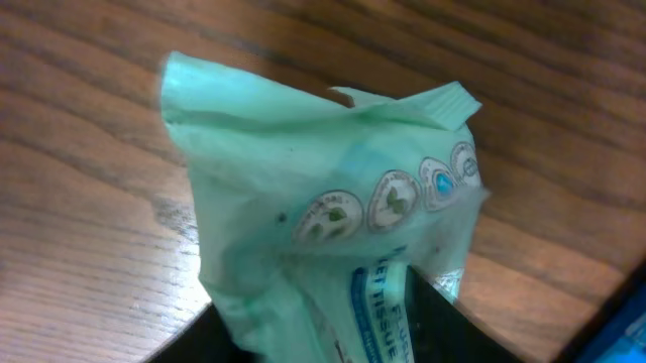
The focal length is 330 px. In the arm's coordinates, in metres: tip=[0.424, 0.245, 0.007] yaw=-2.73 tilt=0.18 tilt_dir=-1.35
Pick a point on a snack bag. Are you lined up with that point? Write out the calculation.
Snack bag: at (339, 195)
Going straight down, the gripper lands at: (318, 268)
Error right in the image: about 0.006 m
Error up in the image: about 0.031 m
Image right, in the arm's axes = (cos(yaw), sin(yaw)) = (cos(-2.73), sin(-2.73)) = (-0.916, -0.400)
Image up, in the arm's axes = (-sin(yaw), cos(yaw)) = (0.400, -0.916)
Move = error right * image right + error up * image up = 0.006 * (-0.916, -0.400) + 0.031 * (0.400, -0.916) = (0.007, -0.031) m
Target = tip + move = (0.424, 0.245) + (0.007, -0.031) = (0.431, 0.214) m
Distance to move = sqrt(0.007^2 + (-0.031)^2) = 0.032 m
Lined up (within 0.02 m)? 0.032 >= 0.02, so no
